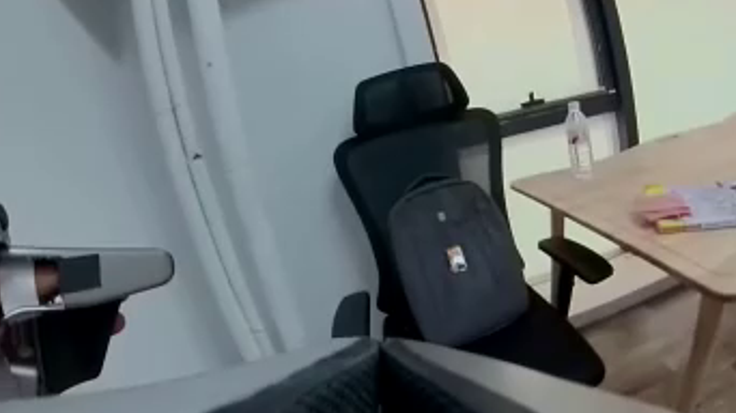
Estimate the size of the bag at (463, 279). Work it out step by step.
Real size ≈ 45.4 cm
Edges: (426, 179), (484, 334)
Size in pixels = √((484 - 426)² + (334 - 179)²) = 165 px
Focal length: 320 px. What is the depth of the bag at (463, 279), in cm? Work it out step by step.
Depth = focal length · real size / size in pixels = 320 · 45.4 / 165 = 88.0 cm
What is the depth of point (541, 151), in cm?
140.1
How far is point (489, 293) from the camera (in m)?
0.820
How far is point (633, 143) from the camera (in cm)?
135.6
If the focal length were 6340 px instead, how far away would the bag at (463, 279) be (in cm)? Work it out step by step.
Depth = focal length · real size / size in pixels = 6340 · 45.4 / 165 = 1744.5 cm
